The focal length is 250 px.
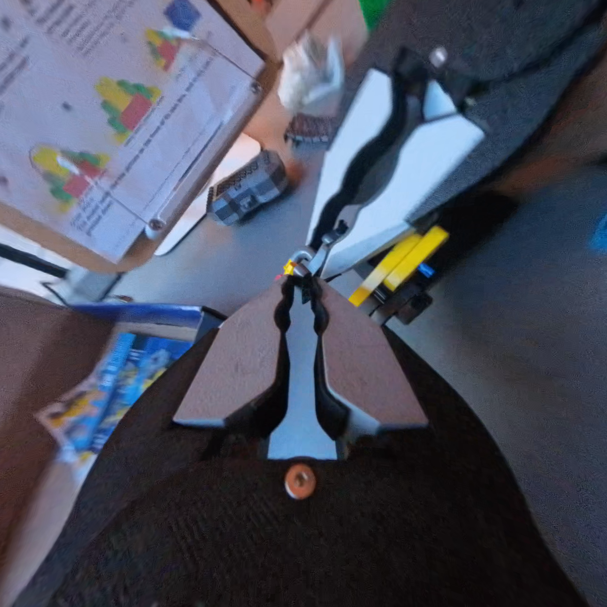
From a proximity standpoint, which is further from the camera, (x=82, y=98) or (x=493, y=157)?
(x=82, y=98)

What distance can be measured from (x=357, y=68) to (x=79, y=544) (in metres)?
0.194

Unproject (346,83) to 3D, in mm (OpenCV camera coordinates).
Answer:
(23, -116, 134)

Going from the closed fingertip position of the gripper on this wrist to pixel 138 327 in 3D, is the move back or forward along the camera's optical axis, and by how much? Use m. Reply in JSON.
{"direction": "forward", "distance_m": 0.174}

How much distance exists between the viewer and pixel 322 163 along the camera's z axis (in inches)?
11.89

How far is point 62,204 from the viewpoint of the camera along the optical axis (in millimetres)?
242

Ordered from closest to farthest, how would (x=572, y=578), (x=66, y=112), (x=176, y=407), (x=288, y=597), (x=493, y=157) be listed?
(x=288, y=597), (x=176, y=407), (x=493, y=157), (x=572, y=578), (x=66, y=112)

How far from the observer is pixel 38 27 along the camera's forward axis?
0.215 m

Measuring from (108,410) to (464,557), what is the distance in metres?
0.345

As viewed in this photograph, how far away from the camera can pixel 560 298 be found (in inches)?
6.37

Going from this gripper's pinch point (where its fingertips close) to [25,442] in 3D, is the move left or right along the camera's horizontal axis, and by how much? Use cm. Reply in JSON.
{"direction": "left", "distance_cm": 30.6}

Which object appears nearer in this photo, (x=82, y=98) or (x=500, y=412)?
(x=500, y=412)

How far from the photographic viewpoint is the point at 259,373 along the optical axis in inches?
3.04

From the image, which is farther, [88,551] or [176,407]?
[176,407]

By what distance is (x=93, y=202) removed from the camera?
0.825 ft

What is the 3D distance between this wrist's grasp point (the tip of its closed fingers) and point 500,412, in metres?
0.145

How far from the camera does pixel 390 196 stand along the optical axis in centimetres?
11.9

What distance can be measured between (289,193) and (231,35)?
6.78 inches

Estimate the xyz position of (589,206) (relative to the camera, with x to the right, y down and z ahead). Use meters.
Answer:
(0.193, -0.065, 0.172)

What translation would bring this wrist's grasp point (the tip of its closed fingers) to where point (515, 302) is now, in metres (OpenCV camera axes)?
(0.143, 0.014, 0.019)

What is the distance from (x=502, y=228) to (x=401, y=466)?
209 mm

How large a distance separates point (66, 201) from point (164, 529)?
1.031 ft

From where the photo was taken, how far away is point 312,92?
0.352 metres

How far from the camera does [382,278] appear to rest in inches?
5.36

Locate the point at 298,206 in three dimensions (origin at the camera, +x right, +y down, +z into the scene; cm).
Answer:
(-0.6, -11.1, 29.3)

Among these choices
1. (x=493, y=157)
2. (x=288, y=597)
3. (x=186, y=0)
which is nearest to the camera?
(x=288, y=597)
